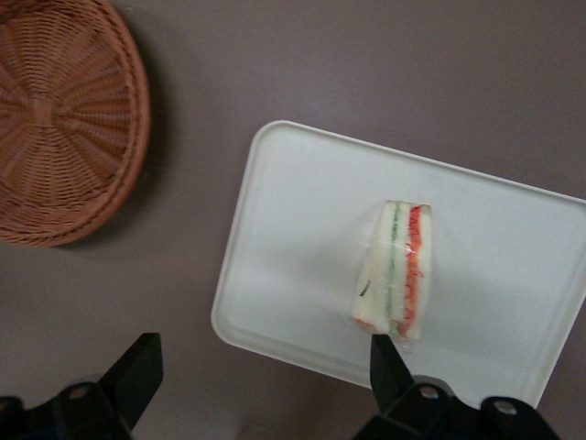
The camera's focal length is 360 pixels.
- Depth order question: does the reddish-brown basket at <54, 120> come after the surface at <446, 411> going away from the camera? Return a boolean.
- true
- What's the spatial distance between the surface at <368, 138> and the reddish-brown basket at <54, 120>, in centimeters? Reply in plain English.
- The direct distance between the surface at <368, 138> and the reddish-brown basket at <54, 120> works out to 35.4 centimeters.
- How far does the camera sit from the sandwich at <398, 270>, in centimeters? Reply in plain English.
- The sandwich at <398, 270> sits 36.4 centimeters from the camera.
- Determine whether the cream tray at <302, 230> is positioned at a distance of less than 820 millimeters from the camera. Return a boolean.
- true
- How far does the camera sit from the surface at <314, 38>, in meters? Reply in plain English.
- Seen from the camera, the surface at <314, 38> lies at a depth of 0.371 meters.
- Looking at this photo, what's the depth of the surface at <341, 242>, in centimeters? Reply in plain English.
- From the lens, the surface at <341, 242> is about 39.8 centimeters away.
